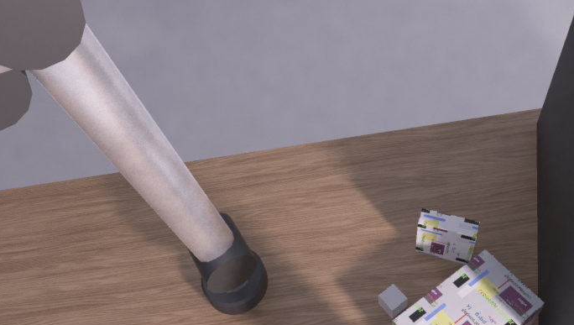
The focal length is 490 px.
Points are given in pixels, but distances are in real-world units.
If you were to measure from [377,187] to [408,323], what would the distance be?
25.6 cm

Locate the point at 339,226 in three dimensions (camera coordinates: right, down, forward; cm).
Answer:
(8.2, 9.9, 77.1)

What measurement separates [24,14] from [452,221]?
54.9cm

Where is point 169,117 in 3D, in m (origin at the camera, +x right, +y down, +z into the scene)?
(-0.457, -0.177, 1.915)

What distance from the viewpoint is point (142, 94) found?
202.5 centimetres

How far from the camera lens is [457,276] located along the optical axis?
2.059 ft

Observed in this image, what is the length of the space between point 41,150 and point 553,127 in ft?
5.890

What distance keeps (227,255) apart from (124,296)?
23.9 cm

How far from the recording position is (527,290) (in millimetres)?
604

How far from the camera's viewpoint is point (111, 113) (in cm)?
40.1

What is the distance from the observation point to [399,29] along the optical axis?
2.035 m

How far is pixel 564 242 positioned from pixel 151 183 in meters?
0.462

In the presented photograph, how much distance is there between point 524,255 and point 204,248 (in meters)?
0.447

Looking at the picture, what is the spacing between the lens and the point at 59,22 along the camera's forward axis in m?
0.321

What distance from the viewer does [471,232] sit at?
64.5 cm

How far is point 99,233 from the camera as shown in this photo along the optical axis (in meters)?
0.832

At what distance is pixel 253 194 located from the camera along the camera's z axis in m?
0.835

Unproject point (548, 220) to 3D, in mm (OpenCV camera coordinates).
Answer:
(347, 77, 657)
